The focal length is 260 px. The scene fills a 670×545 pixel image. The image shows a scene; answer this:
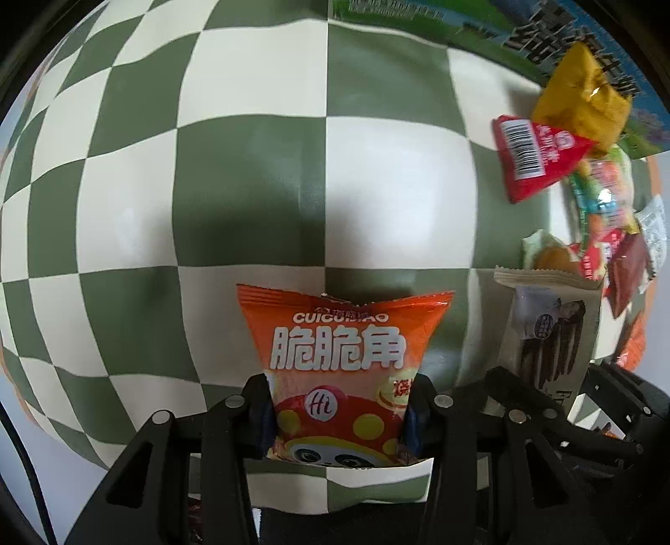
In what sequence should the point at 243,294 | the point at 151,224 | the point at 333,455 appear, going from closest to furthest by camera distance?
the point at 333,455
the point at 243,294
the point at 151,224

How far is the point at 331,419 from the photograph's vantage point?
0.073 meters

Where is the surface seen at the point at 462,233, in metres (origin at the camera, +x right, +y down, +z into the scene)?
(0.071, -0.029, 0.130)

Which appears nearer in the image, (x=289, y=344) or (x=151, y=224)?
(x=289, y=344)

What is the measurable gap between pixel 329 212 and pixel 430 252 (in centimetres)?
5.7

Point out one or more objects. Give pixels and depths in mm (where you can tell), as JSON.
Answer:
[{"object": "white pack", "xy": [549, 335]}, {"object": "orange snack packet", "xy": [339, 348], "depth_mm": 78}, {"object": "yellow packet", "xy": [582, 105]}]

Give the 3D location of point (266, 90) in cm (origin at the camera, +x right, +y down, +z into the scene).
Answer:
(-3.9, -10.9, 11.0)

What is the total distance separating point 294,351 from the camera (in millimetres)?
80

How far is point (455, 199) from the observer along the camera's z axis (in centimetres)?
12.7

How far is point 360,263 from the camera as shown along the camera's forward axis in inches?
5.06

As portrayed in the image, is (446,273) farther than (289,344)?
Yes

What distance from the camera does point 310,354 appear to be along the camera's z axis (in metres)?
0.079

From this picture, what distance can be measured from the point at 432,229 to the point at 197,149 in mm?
137

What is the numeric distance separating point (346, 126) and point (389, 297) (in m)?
0.094

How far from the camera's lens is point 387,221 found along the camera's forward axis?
0.418ft

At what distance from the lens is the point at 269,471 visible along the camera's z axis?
0.140m

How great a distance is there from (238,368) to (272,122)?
138mm

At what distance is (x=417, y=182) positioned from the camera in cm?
12.5
